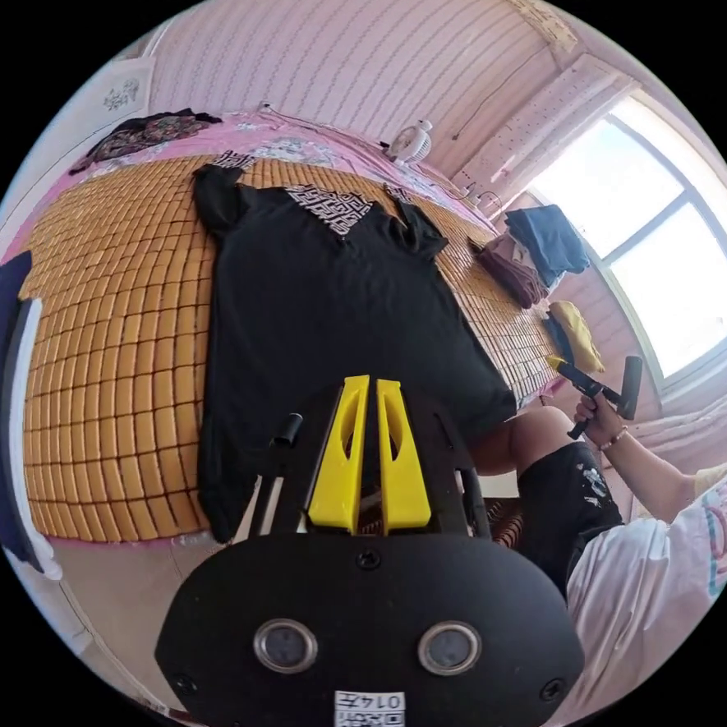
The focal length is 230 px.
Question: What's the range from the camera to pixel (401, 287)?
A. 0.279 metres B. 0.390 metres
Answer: B. 0.390 metres

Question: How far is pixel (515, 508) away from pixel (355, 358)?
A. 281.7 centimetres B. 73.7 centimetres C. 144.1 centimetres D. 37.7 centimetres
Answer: D. 37.7 centimetres

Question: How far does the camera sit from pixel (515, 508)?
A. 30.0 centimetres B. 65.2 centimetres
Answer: A. 30.0 centimetres

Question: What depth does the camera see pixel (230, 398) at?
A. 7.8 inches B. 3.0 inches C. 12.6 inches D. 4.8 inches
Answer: A. 7.8 inches

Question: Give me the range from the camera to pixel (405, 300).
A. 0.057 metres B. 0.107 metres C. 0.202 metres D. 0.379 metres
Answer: D. 0.379 metres

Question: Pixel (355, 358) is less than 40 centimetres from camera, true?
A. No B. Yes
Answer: B. Yes

